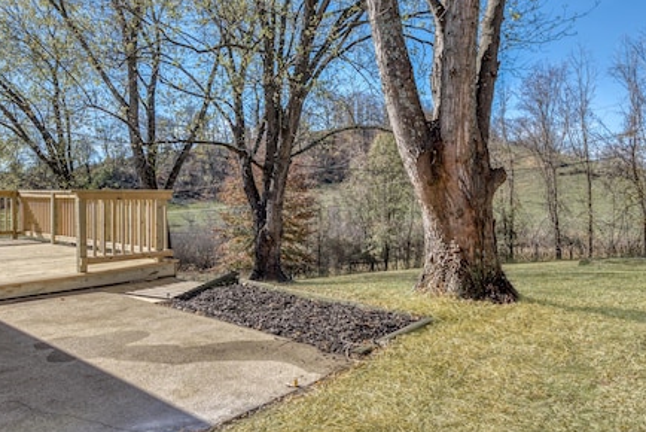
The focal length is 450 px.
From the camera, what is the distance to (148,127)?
9.00m

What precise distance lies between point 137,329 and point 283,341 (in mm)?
1223

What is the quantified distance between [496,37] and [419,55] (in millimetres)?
2752

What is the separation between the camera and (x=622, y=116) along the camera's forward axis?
13.4 m

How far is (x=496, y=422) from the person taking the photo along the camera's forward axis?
2.11 m

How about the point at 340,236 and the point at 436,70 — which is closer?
the point at 436,70

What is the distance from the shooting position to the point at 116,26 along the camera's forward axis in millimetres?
7784

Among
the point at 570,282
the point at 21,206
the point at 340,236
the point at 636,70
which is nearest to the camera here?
the point at 570,282

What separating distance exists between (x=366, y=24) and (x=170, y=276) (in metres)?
5.09

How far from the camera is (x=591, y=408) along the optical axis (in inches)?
86.9

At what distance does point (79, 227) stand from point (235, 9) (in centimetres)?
401

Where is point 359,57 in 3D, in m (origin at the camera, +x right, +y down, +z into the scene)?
(0.64, -2.76, 7.68)

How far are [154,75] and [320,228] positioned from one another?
1012cm

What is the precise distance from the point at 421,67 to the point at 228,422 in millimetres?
6161

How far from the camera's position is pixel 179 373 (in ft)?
9.23

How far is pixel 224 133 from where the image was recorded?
29.2 feet

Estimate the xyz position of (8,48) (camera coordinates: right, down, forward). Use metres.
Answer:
(-5.94, -3.18, 8.61)

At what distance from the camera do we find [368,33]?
756cm

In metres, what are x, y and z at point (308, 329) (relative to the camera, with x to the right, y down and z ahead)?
(-0.11, 0.88, 3.55)

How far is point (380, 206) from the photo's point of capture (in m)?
17.0

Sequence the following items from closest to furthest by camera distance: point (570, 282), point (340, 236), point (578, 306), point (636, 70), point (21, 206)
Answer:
1. point (578, 306)
2. point (570, 282)
3. point (21, 206)
4. point (636, 70)
5. point (340, 236)

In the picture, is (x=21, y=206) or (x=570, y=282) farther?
(x=21, y=206)

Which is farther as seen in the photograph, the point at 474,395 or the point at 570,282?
the point at 570,282
